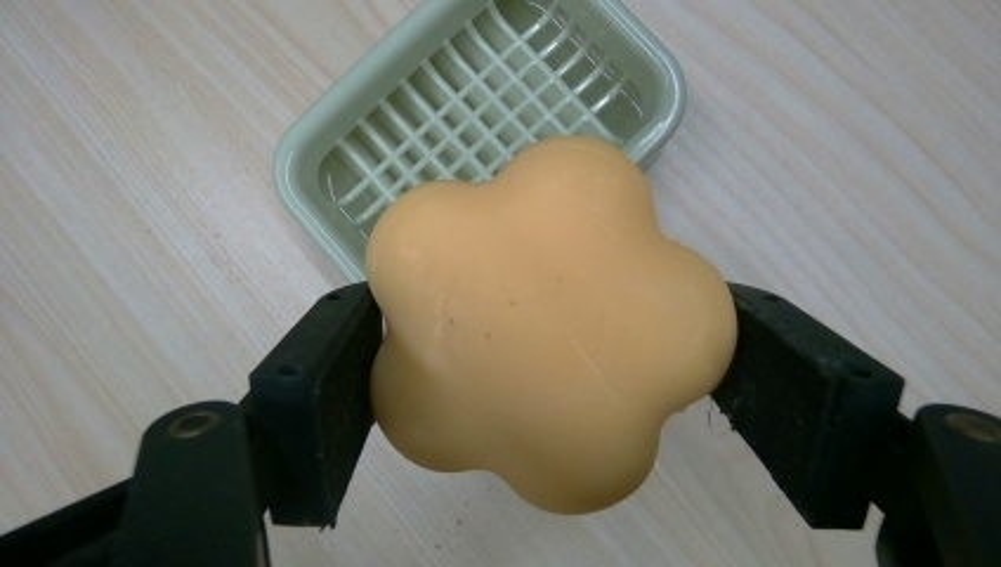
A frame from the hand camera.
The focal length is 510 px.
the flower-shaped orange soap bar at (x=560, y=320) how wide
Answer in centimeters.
Approximately 5.1 centimeters.
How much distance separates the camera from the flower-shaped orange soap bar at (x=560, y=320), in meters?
Approximately 0.071 meters.
